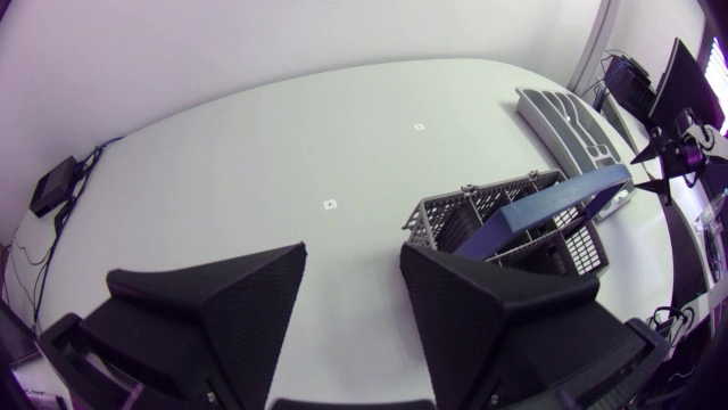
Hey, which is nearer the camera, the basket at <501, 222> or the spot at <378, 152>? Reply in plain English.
Of the spot at <378, 152> and the basket at <501, 222>, the one nearer the lens is the basket at <501, 222>.

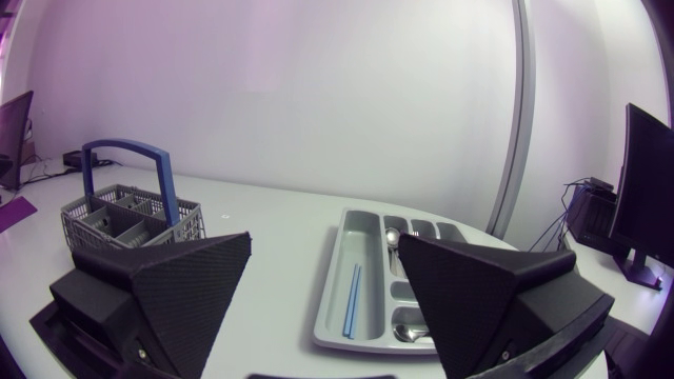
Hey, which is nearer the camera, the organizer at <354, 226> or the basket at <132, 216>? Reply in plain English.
Of the basket at <132, 216> and the organizer at <354, 226>, the one nearer the lens is the basket.

